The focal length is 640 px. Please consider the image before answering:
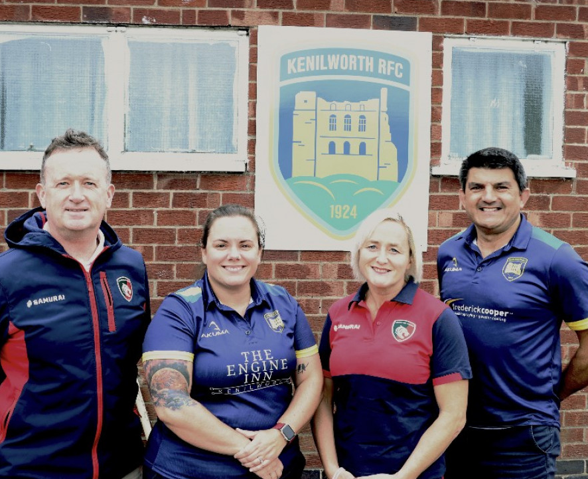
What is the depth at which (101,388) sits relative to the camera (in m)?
2.31

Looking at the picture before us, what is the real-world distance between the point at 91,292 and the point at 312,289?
6.44ft

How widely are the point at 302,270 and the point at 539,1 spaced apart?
2.36m

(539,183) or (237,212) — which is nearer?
(237,212)

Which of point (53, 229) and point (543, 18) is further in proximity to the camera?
point (543, 18)

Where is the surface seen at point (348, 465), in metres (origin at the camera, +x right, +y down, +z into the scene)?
(0.20, 0.84, 2.38)

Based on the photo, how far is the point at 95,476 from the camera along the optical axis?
2.33m

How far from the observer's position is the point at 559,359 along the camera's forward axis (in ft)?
8.87

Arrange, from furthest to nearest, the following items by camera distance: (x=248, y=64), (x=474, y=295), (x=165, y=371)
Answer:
1. (x=248, y=64)
2. (x=474, y=295)
3. (x=165, y=371)

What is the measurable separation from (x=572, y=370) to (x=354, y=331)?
105cm

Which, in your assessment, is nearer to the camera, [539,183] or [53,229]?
[53,229]

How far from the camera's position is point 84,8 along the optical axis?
13.0 ft

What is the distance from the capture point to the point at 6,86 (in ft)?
13.2

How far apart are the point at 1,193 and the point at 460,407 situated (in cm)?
302

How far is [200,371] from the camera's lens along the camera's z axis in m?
2.27

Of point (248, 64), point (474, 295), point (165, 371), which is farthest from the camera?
point (248, 64)

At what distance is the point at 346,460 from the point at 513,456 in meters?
0.72

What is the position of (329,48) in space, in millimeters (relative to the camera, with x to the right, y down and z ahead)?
(226, -1216, 4061)

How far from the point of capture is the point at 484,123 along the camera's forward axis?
14.2 feet

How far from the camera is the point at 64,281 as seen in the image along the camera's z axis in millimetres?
2310

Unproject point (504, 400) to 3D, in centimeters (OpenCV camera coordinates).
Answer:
(86, 66, 259)

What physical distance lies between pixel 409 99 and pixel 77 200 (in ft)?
8.20

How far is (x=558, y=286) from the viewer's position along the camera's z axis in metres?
2.57
